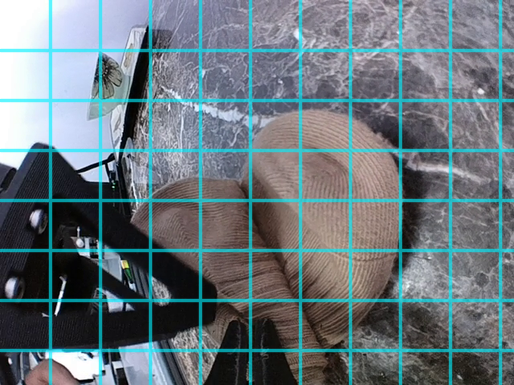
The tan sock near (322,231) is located 2 inches from the end effector's fingertips.
